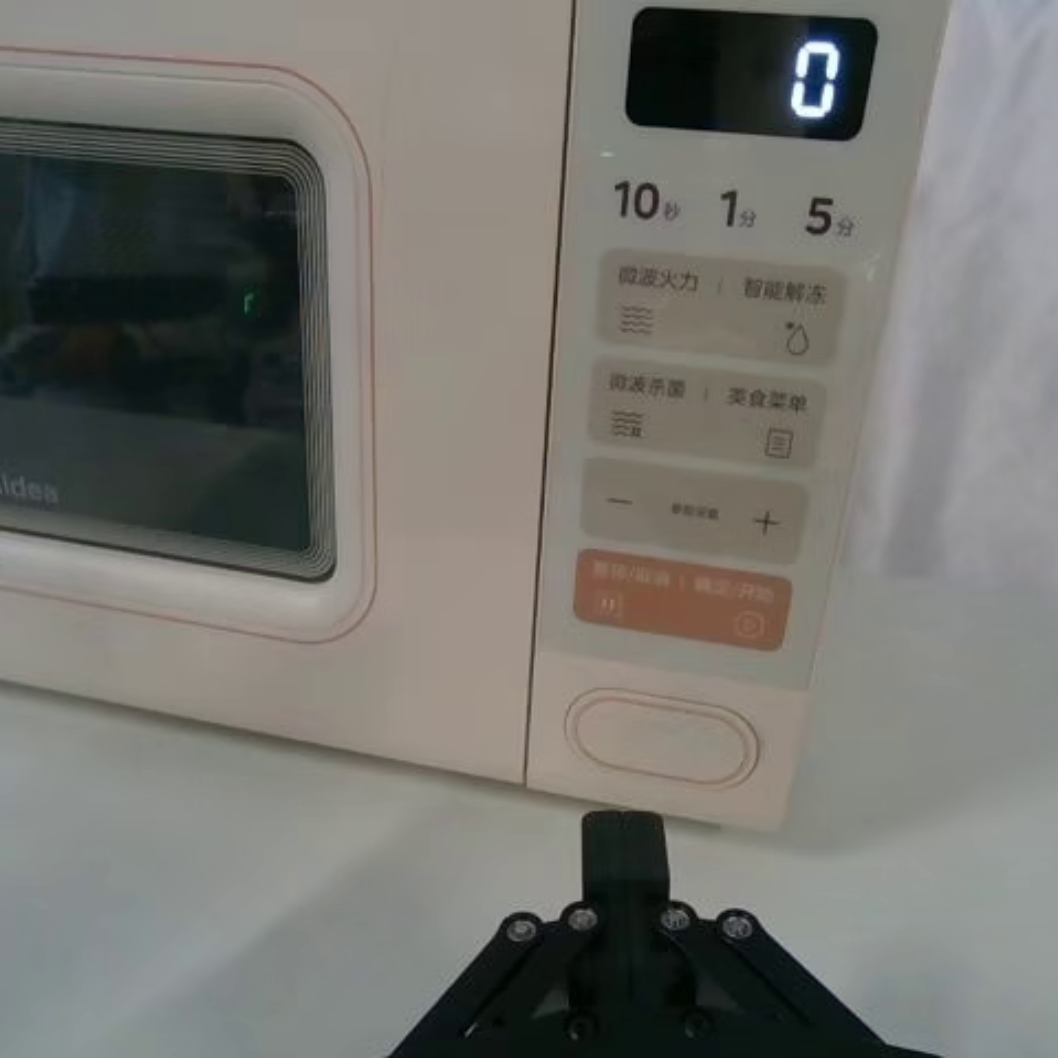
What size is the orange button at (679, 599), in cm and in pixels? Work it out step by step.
Real size ≈ 5.9 cm
Edge pixels: (576, 583), (787, 616)
Apparent size = √((787 − 576)² + (616 − 583)²) = 214 px
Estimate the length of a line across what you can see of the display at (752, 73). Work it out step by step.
Real size ≈ 5.3 cm
Edge pixels: (628, 66), (870, 81)
Apparent size = √((870 − 628)² + (81 − 66)²) = 242 px
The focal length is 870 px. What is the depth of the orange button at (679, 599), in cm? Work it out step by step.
Distance from the camera = focal length × real size ÷ apparent size = 870 × 5.9 ÷ 214 = 24.0 cm
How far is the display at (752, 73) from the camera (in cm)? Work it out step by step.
Distance from the camera = focal length × real size ÷ apparent size = 870 × 5.3 ÷ 242 = 19.1 cm
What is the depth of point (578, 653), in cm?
25.4
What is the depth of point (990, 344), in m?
0.502
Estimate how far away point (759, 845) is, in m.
0.281
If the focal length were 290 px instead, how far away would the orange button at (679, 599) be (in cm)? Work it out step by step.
Distance from the camera = focal length × real size ÷ apparent size = 290 × 5.9 ÷ 214 = 8.0 cm
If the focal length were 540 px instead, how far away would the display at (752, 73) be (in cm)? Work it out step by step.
Distance from the camera = focal length × real size ÷ apparent size = 540 × 5.3 ÷ 242 = 11.8 cm
